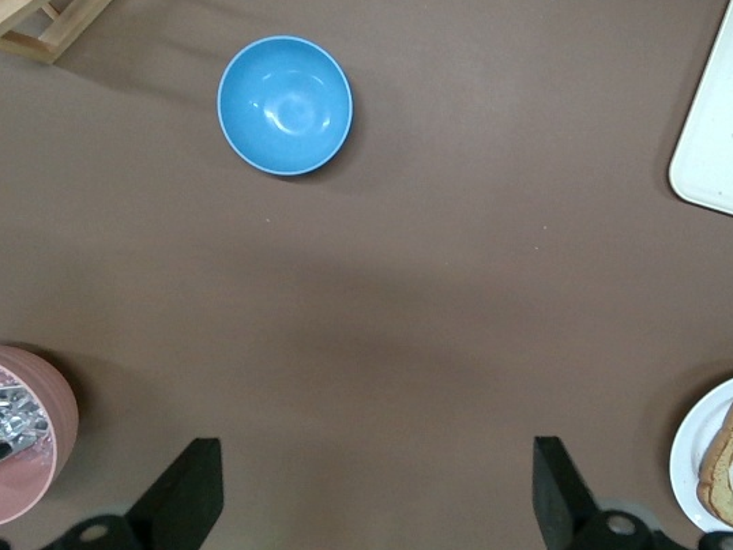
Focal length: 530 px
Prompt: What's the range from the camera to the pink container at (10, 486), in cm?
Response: 59.1

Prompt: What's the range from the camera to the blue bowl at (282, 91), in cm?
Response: 54.9

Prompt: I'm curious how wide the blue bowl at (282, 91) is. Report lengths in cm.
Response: 13.3

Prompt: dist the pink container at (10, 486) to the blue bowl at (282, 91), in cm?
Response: 53.8

